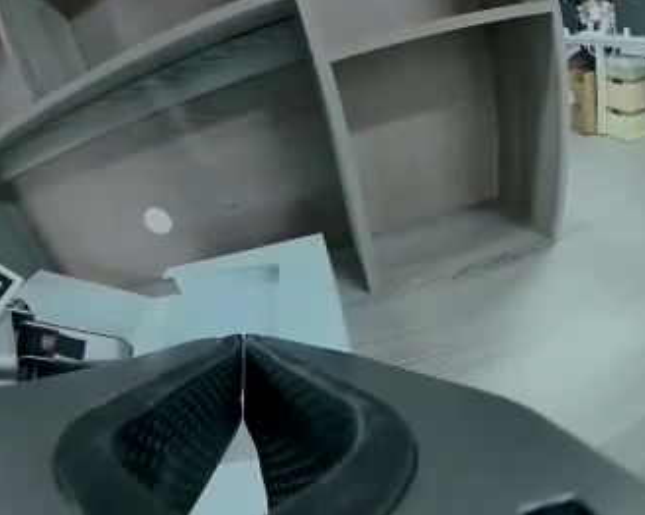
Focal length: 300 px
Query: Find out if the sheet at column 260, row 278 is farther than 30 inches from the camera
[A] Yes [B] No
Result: B
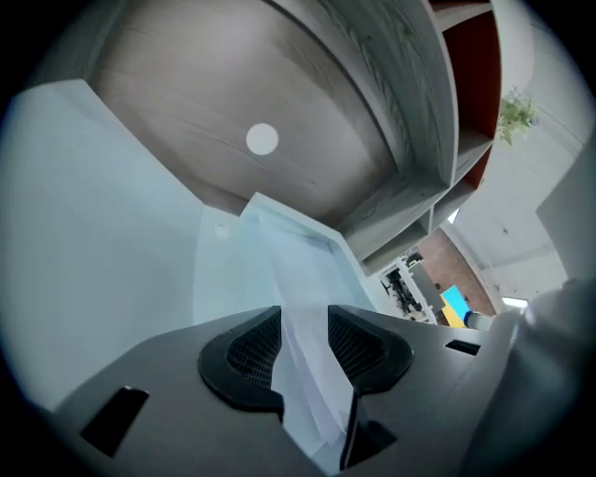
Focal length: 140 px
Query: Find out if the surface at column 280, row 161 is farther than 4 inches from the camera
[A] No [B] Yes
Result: B
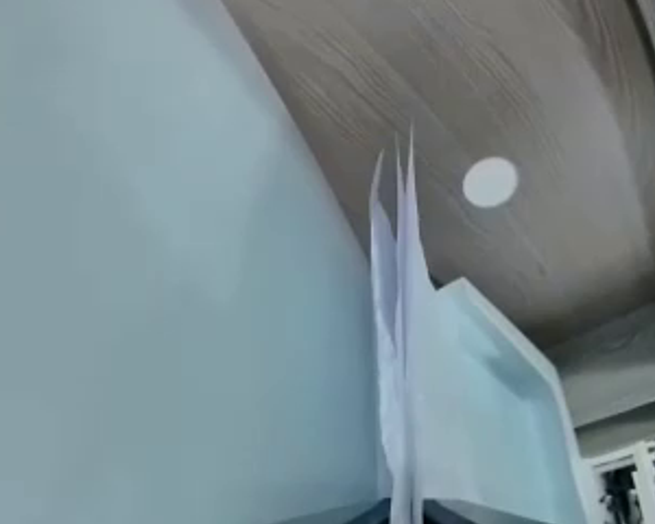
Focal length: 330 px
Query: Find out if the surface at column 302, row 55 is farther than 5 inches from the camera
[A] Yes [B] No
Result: A
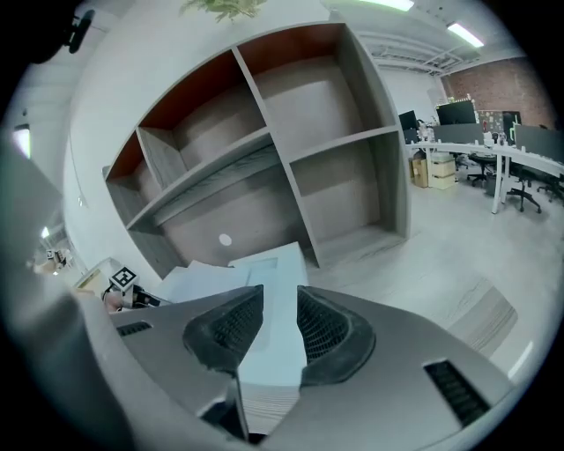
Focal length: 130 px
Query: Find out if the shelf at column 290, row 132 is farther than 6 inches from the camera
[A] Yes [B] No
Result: A
